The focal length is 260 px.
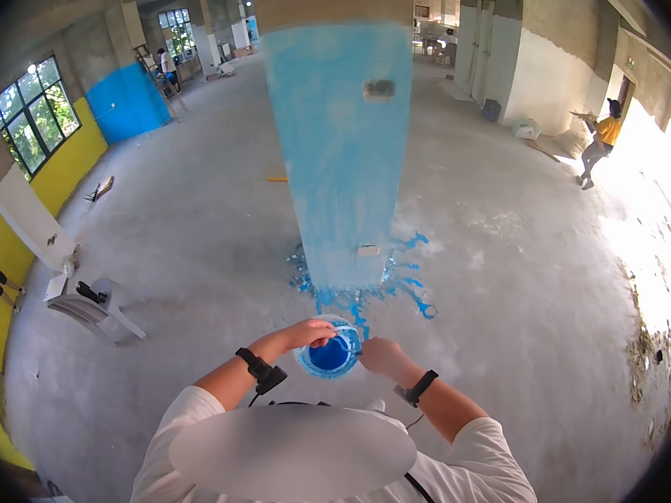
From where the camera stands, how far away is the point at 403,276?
1.847m

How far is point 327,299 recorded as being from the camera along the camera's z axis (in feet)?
5.821

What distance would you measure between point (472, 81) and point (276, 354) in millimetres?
5535

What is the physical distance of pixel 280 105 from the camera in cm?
77.3

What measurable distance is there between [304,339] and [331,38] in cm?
83.0

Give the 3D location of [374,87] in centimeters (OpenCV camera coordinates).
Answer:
(13.8, -54.6, 73.7)

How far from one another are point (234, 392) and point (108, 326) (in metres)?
1.835

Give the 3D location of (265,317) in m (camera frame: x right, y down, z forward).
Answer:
(-0.484, 0.463, 1.724)

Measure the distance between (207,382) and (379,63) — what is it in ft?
3.134

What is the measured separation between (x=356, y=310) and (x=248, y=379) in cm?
133.1

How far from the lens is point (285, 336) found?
0.480 meters

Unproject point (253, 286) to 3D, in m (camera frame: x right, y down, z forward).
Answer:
(-0.618, 0.269, 1.873)

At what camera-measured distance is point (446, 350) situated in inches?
59.38

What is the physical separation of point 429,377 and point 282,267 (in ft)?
5.274

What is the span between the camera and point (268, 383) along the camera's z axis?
1.490 ft

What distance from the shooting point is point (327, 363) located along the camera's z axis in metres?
0.732

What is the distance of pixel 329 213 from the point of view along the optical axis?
3.993 feet

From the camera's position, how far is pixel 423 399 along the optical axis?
16.46 inches
